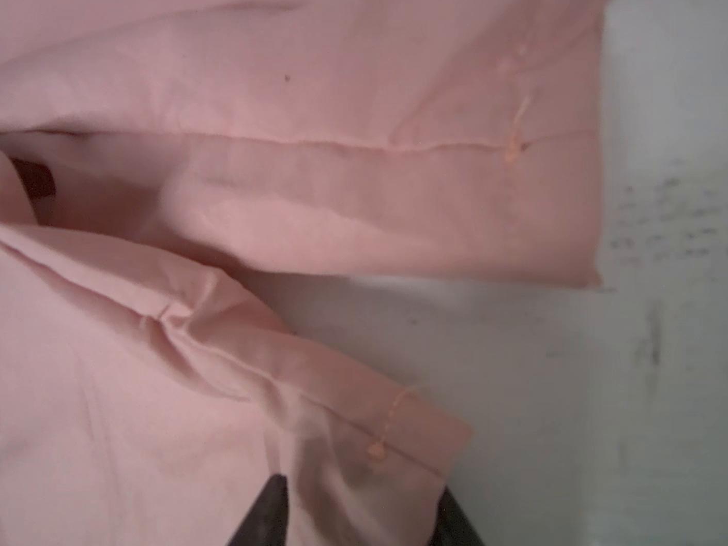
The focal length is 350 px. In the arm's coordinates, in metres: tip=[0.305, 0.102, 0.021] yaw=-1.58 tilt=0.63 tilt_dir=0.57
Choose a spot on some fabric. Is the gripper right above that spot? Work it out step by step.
Fabric: pixel (91, 397)
Going straight down, the gripper lands at: (349, 490)
Offset right in the image ≈ -0.098 m
Offset up in the image ≈ 0.016 m
Image right, in the arm's axes = (cos(yaw), sin(yaw)) = (cos(-1.58), sin(-1.58)) = (-0.009, -1.000)
Image up, in the arm's axes = (-sin(yaw), cos(yaw)) = (1.000, -0.009)
Move = offset right * image right + offset up * image up = -0.098 * (-0.009, -1.000) + 0.016 * (1.000, -0.009) = (0.017, 0.098) m
Target = tip + move = (0.305, 0.102) + (0.017, 0.098) = (0.322, 0.200) m
Length of the move = sqrt(0.017^2 + 0.098^2) = 0.099 m
Lined up (within 0.02 m)? 0.099 >= 0.02, so no
